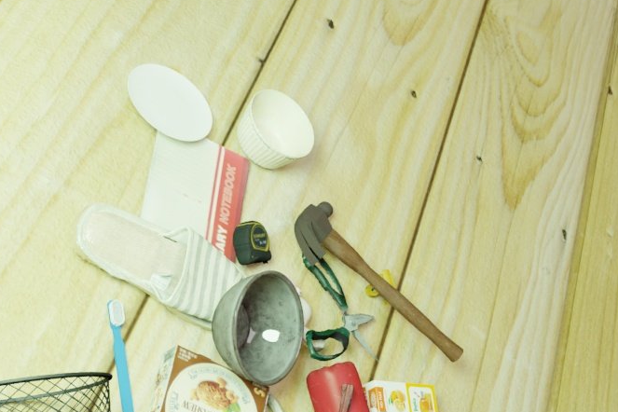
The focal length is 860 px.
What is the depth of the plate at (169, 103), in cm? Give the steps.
Opposite edges: (133, 68), (206, 137)
True size ≈ 14.2 cm
Size in pixels = sqrt((206 - 133)^2 + (137 - 68)^2) = 100 px
Depth = focal length * true size / size in pixels = 860 * 14.2 / 100 = 122.1 cm
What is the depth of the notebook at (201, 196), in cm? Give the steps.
Opposite edges: (156, 134), (234, 260)
True size ≈ 20.6 cm
Size in pixels = sqrt((234 - 156)^2 + (260 - 134)^2) = 148 px
Depth = focal length * true size / size in pixels = 860 * 20.6 / 148 = 119.7 cm
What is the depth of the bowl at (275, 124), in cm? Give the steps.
Opposite edges: (271, 89), (271, 170)
True size ≈ 12.0 cm
Size in pixels = 170 - 89 = 81 px
Depth = focal length * true size / size in pixels = 860 * 12.0 / 81 = 127.4 cm
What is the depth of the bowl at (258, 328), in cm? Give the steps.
Opposite edges: (265, 270), (265, 387)
True size ≈ 14.9 cm
Size in pixels = 387 - 270 = 117 px
Depth = focal length * true size / size in pixels = 860 * 14.9 / 117 = 109.5 cm
